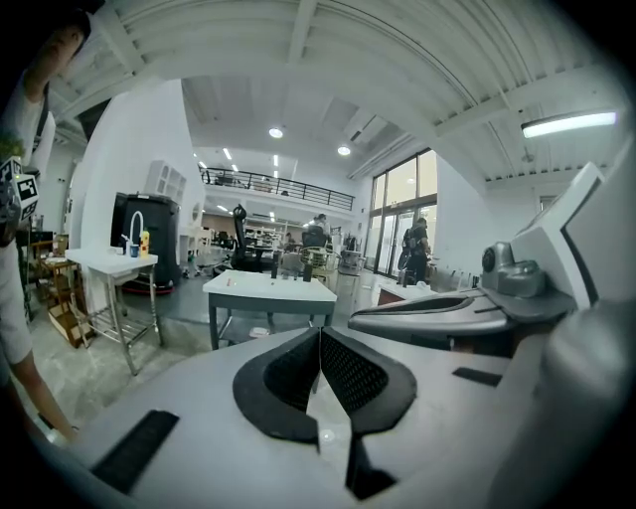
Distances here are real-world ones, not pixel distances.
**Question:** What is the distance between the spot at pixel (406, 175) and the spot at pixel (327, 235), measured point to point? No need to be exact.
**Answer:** It comes to 4.2 metres.

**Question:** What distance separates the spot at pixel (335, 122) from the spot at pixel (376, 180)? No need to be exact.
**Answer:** Somewhere around 3.1 metres.

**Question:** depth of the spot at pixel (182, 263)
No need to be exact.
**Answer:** Maybe 2.5 metres.

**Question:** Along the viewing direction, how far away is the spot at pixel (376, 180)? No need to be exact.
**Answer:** Estimated at 6.4 metres.

